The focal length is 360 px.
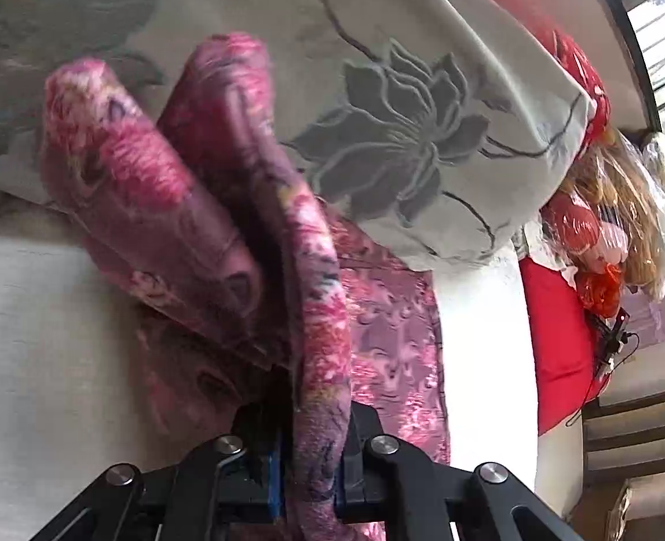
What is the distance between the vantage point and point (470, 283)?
509 mm

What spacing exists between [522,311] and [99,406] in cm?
65.2

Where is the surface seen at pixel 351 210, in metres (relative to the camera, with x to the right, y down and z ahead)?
(0.016, -0.049, 0.290)

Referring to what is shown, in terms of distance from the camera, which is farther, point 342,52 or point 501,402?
point 501,402

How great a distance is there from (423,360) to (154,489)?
287 millimetres

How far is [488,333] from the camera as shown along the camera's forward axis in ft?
1.65

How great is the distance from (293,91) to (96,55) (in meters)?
0.12

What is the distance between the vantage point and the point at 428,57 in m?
0.20

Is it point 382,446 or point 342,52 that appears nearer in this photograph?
point 382,446

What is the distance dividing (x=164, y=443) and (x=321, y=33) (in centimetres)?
27.9

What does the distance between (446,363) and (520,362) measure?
0.22 meters

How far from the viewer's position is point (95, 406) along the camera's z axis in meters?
0.19

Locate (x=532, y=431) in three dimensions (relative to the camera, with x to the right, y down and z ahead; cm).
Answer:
(36.5, 28.3, 52.5)

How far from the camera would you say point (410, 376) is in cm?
30.0

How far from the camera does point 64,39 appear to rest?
0.382 feet

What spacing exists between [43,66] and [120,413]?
0.22 metres

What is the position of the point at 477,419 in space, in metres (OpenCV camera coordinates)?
(0.206, 0.206, 0.443)

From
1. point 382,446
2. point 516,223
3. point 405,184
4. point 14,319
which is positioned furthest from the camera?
point 516,223

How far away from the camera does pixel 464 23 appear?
0.631 ft

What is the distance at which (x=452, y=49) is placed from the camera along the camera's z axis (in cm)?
20.0

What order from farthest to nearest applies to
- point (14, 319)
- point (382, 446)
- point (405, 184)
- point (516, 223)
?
point (516, 223) > point (405, 184) > point (14, 319) > point (382, 446)

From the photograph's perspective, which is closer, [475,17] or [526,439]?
[475,17]

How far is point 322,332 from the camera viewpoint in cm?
7.6
